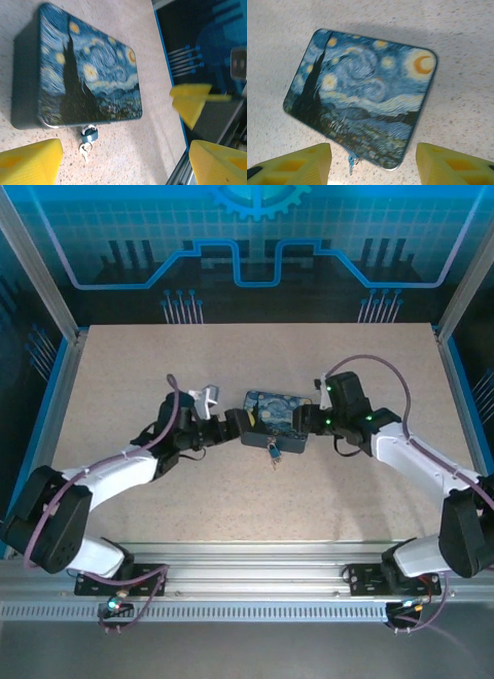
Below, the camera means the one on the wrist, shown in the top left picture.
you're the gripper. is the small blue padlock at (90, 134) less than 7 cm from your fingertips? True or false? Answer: false
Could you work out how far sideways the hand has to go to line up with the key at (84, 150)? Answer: The lateral offset of the key at (84, 150) from the gripper fingertips is 6.5 cm to the left.
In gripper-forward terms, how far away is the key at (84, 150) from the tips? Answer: The approach-axis offset between the TCP and the key at (84, 150) is 10.1 cm.
